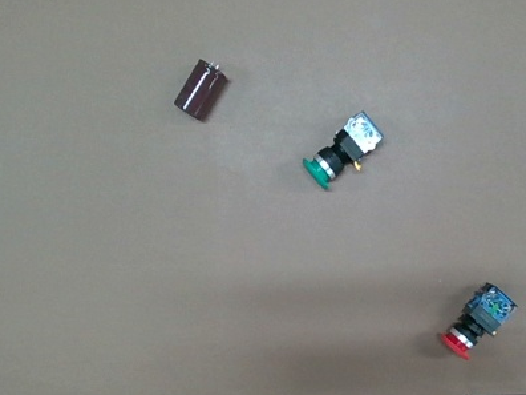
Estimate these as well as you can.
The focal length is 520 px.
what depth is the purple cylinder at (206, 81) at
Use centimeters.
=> Its depth is about 49.4 cm.
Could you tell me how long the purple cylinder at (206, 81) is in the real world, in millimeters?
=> It comes to about 52 mm.
